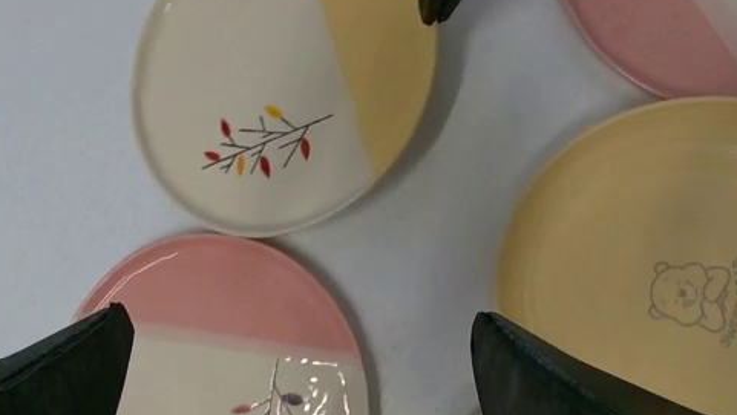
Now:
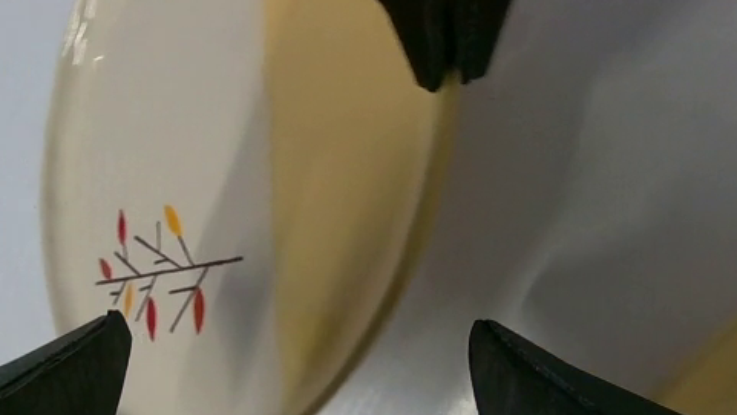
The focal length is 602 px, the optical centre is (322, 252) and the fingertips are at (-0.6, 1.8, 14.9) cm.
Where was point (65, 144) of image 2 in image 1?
[147, 98]
